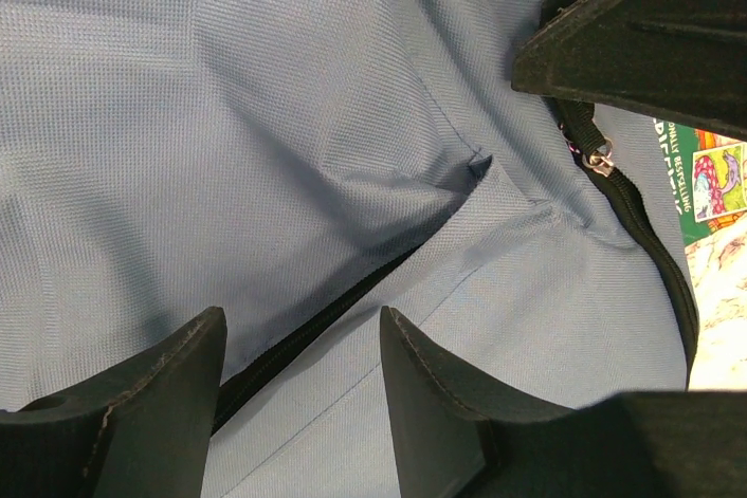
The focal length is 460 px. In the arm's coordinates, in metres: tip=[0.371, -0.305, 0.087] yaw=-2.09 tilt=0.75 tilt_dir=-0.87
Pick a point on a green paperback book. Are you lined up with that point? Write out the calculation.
Green paperback book: pixel (718, 180)
Where the gripper would land if lowered vertically: (285, 299)
Offset right in the picture ≈ 0.249 m
Offset up in the picture ≈ 0.044 m
Picture right, in the arm's axes = (cos(yaw), sin(yaw)) = (cos(-2.09), sin(-2.09)) = (-0.496, -0.868)
Picture up, in the arm's axes = (-sin(yaw), cos(yaw)) = (0.868, -0.496)
Move = offset right * picture right + offset up * picture up = 0.249 * (-0.496, -0.868) + 0.044 * (0.868, -0.496) = (-0.085, -0.238) m
Target = tip + move = (0.371, -0.305) + (-0.085, -0.238) = (0.286, -0.543) m
Length of the move = sqrt((-0.085)^2 + (-0.238)^2) = 0.253 m
Lined up (within 0.02 m)? 0.253 >= 0.02, so no
